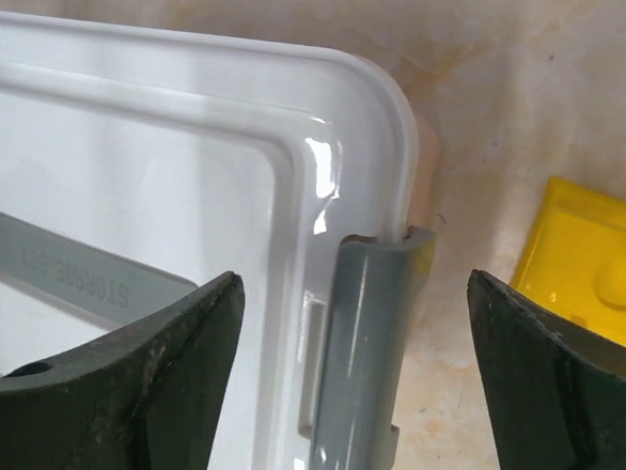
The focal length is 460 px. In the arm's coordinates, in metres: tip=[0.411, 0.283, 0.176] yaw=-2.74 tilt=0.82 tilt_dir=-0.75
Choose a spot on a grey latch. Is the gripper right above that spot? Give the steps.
Grey latch: at (381, 271)
Going straight down, the gripper lands at: (355, 280)
Error right in the picture: about 0.012 m
Error up in the picture: about 0.006 m
Picture right, in the arm's axes = (cos(yaw), sin(yaw)) = (cos(-2.74), sin(-2.74)) = (-0.920, -0.391)
Picture up, in the arm's axes = (-sin(yaw), cos(yaw)) = (0.391, -0.920)
Move = error right * picture right + error up * picture up = 0.012 * (-0.920, -0.391) + 0.006 * (0.391, -0.920) = (-0.009, -0.010) m
Goal = tip + move = (0.411, 0.283) + (-0.009, -0.010) = (0.402, 0.273) m
Length of the move = sqrt((-0.009)^2 + (-0.010)^2) = 0.013 m
Lined up (within 0.02 m)? 0.013 < 0.02, so yes
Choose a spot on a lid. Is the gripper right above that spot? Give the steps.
Lid: at (152, 159)
Going straight down, the gripper lands at: (355, 280)
Error right in the picture: about -0.079 m
Error up in the picture: about 0.038 m
Picture right, in the arm's axes = (cos(yaw), sin(yaw)) = (cos(-2.74), sin(-2.74)) = (-0.920, -0.391)
Picture up, in the arm's axes = (-sin(yaw), cos(yaw)) = (0.391, -0.920)
Move = error right * picture right + error up * picture up = -0.079 * (-0.920, -0.391) + 0.038 * (0.391, -0.920) = (0.088, -0.004) m
Goal = tip + move = (0.411, 0.283) + (0.088, -0.004) = (0.499, 0.279) m
Length of the move = sqrt(0.088^2 + (-0.004)^2) = 0.088 m
Lined up (within 0.02 m)? 0.088 >= 0.02, so no
